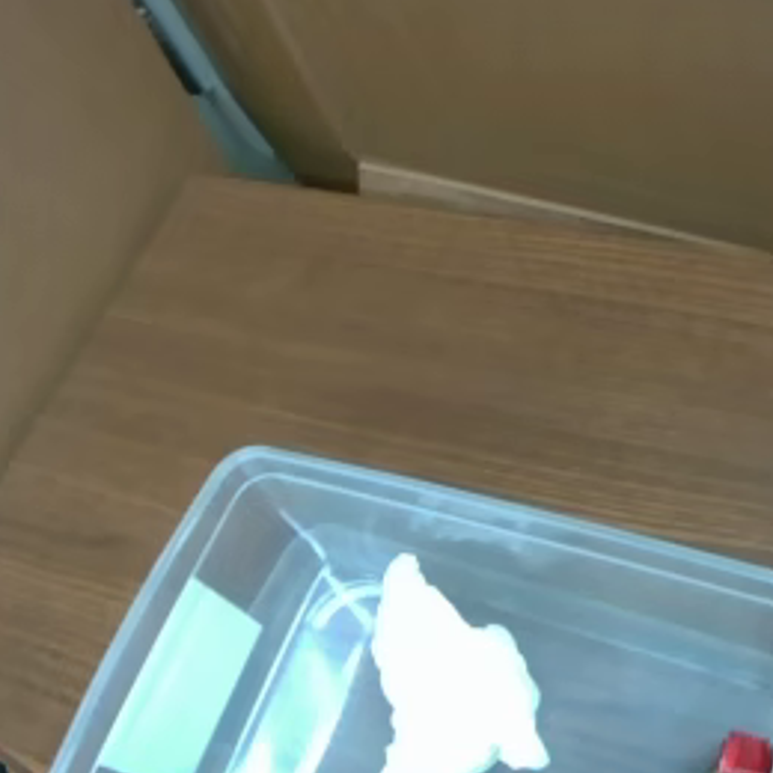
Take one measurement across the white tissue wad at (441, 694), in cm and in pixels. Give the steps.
True size ≈ 6.3 cm
Edge pixels: (384, 690), (538, 701)
Apparent size = sqrt((538 - 384)^2 + (701 - 690)^2) = 154 px
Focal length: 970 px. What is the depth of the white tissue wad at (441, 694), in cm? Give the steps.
Distance from the camera = focal length * true size / apparent size = 970 * 6.3 / 154 = 39.7 cm
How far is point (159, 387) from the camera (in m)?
0.586
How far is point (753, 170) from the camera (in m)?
0.498
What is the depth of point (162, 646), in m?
0.392
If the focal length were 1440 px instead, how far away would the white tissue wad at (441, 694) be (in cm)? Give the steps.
Distance from the camera = focal length * true size / apparent size = 1440 * 6.3 / 154 = 58.9 cm
